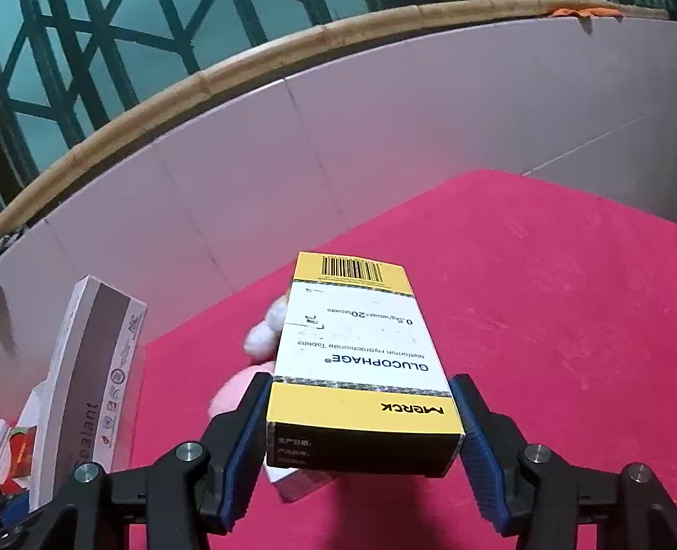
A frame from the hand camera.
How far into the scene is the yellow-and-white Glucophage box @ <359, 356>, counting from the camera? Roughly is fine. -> 12 centimetres
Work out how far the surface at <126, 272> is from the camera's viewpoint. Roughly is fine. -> 47 centimetres
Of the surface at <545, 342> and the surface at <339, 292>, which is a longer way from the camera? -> the surface at <545, 342>
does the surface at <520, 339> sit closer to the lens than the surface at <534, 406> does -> no
